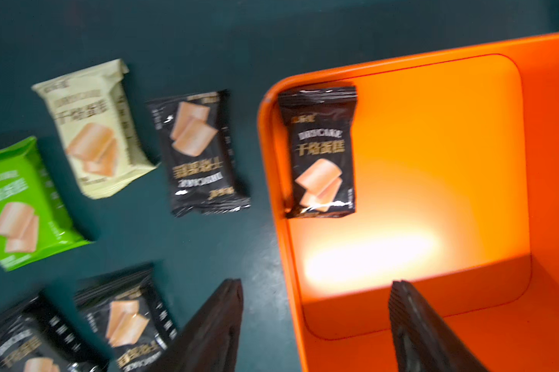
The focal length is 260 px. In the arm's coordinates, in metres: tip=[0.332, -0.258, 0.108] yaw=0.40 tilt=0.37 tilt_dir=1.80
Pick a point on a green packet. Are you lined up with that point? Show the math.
Green packet: pixel (35, 239)
Spot straight below the gripper: (310, 221)
Error right in the picture ~ -0.178 m
Error up in the picture ~ -0.010 m
Picture right, in the arm's axes = (cos(yaw), sin(yaw)) = (cos(0.40), sin(0.40)) = (0.921, 0.389)
Picture up, in the arm's axes = (-sin(yaw), cos(yaw)) = (-0.389, 0.921)
Move = error right * picture right + error up * picture up = -0.178 * (0.921, 0.389) + (-0.010) * (-0.389, 0.921) = (-0.160, -0.078) m
Target = tip + move = (0.332, -0.258) + (-0.160, -0.078) = (0.172, -0.336) m
Distance to move = sqrt((-0.160)**2 + (-0.078)**2) = 0.178 m
Lined up (within 0.02 m)? 0.178 >= 0.02, so no
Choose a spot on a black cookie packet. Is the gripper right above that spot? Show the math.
Black cookie packet: pixel (38, 351)
Spot straight below the gripper: (310, 221)
Error right in the picture ~ -0.185 m
Error up in the picture ~ -0.085 m
Picture right, in the arm's axes = (cos(yaw), sin(yaw)) = (cos(0.40), sin(0.40)) = (0.921, 0.389)
Picture up, in the arm's axes = (-sin(yaw), cos(yaw)) = (-0.389, 0.921)
Move = error right * picture right + error up * picture up = -0.185 * (0.921, 0.389) + (-0.085) * (-0.389, 0.921) = (-0.137, -0.150) m
Target = tip + move = (0.332, -0.258) + (-0.137, -0.150) = (0.195, -0.408) m
Distance to move = sqrt((-0.137)**2 + (-0.150)**2) = 0.203 m
Lined up (within 0.02 m)? 0.203 >= 0.02, so no
